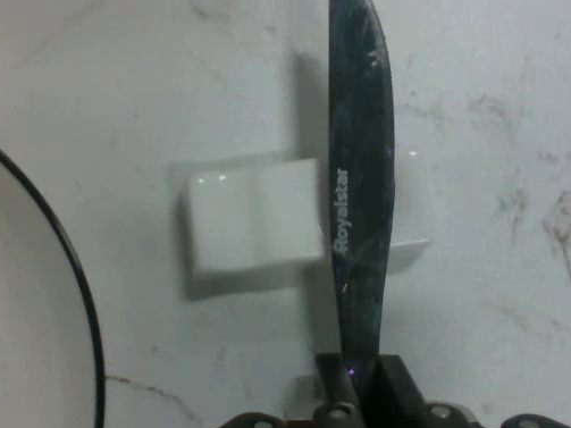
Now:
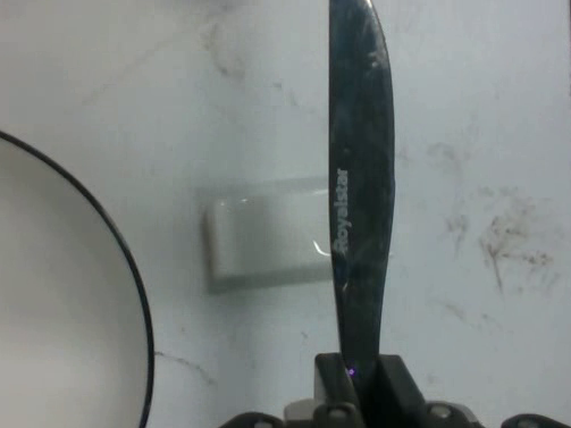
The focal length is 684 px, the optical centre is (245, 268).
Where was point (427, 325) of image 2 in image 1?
[477, 335]
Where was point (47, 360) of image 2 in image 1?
out of view
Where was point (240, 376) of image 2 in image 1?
[230, 407]
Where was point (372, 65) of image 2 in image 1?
moved
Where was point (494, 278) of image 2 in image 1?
[564, 271]
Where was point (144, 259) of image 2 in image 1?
[103, 256]
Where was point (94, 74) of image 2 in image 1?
[37, 22]
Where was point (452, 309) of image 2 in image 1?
[510, 313]
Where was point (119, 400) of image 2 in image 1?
out of view
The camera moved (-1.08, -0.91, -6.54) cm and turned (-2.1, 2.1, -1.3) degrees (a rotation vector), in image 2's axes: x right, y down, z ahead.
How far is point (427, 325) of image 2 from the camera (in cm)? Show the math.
In image 1: (477, 335)
Lens distortion: small
With the camera's turn undone = (477, 335) rotated by (2.1, -2.1, 1.3) degrees = (447, 314)
Disparity in x = 447 - 427 = 20 px
Pixels from centre = 447 - 245 = 202 px
Depth = (focal length * move right - pixels from centre * move ahead) / disparity = (684 * (-1.08) - 202 * (-6.54)) / 20 = (-738.72 - (-1321.08)) / 20 = 582.36 / 20 = 29.1 cm
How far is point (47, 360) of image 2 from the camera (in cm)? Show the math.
In image 1: out of view, so can't triangulate
Depth: about 26.7 cm
